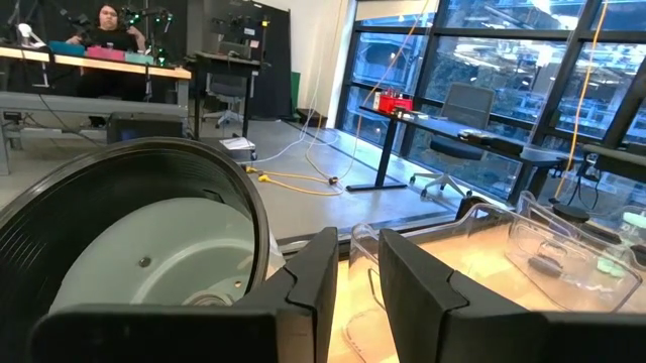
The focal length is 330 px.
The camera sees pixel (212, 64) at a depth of 2.87 meters.
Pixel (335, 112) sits 5.44 meters from the camera.
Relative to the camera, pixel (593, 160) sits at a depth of 1.05 meters.
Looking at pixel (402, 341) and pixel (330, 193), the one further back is pixel (330, 193).
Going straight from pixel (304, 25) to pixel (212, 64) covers 2.85 meters.
